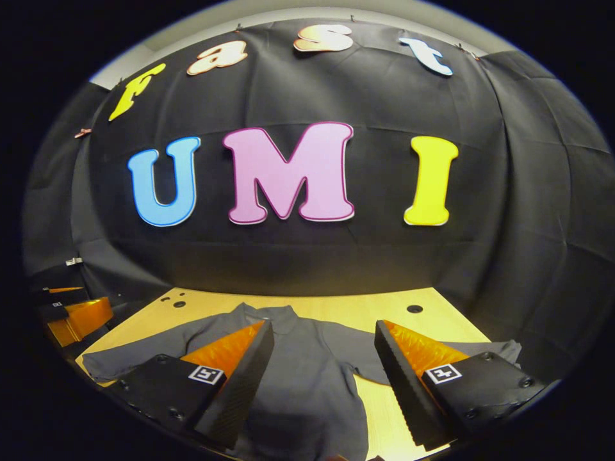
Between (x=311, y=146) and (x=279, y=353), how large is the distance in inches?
25.13

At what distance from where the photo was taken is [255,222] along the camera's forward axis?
63.1cm

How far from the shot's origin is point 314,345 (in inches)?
17.78

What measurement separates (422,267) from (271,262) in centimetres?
56.2

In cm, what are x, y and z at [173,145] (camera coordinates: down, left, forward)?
(-30.9, 43.5, 50.6)

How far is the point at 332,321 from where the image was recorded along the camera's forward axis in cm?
58.4

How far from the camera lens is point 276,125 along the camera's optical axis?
0.540 metres

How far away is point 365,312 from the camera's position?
2.051 ft

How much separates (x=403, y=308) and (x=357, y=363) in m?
0.342

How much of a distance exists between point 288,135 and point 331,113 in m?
0.153

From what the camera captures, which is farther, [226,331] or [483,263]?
[483,263]

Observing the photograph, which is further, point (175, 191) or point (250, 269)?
point (250, 269)

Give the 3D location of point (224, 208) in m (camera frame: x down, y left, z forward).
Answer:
(-0.081, 0.266, 0.619)

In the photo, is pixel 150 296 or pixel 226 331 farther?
pixel 150 296

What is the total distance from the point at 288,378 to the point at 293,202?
1.741 ft

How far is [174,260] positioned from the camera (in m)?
0.668

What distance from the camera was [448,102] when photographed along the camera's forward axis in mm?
486

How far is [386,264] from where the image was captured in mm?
684

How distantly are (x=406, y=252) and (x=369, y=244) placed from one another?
149 mm

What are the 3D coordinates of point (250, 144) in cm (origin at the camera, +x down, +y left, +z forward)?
(-29.2, 17.3, 55.2)

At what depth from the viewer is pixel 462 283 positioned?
71.2cm
